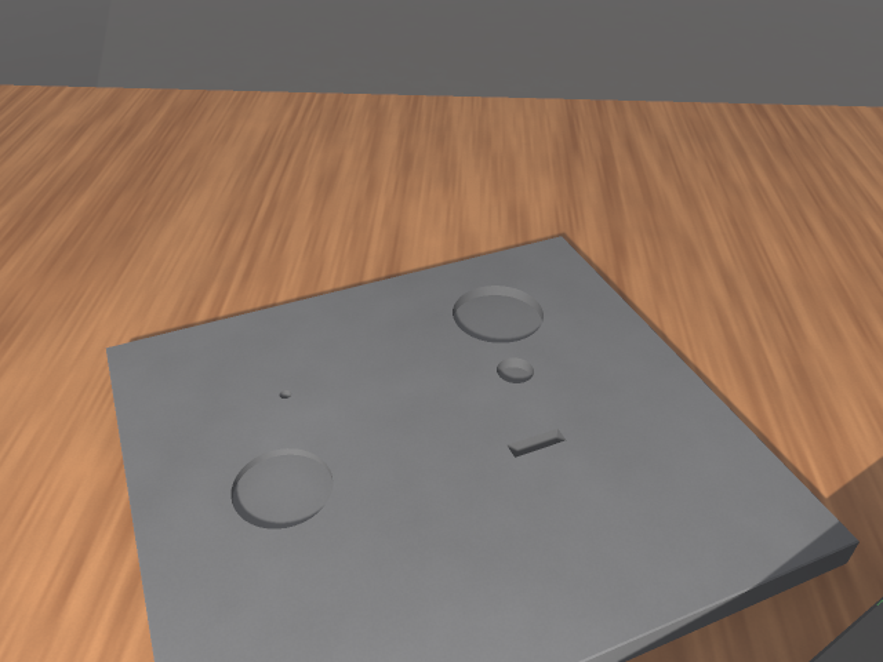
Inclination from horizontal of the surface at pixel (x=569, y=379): 0 degrees
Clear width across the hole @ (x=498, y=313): 1.5 in
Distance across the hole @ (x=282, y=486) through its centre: 1.3 in
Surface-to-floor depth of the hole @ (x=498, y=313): 0.2 in
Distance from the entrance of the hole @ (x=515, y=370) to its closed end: 0.2 in
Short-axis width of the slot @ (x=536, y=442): 0.2 in
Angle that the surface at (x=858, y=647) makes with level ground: 0 degrees
